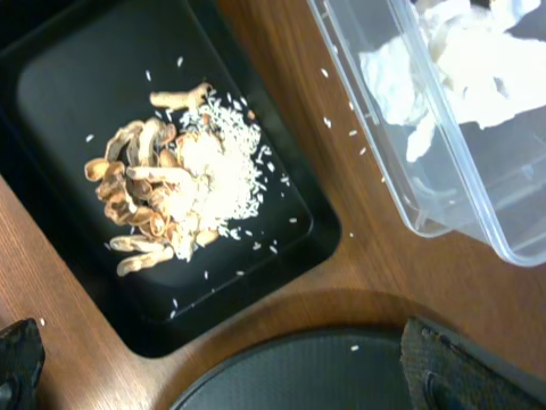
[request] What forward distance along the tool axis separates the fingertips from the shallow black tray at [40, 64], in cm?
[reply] 23cm
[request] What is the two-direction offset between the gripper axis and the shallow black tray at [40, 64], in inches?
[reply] left: 6in and up: 2in
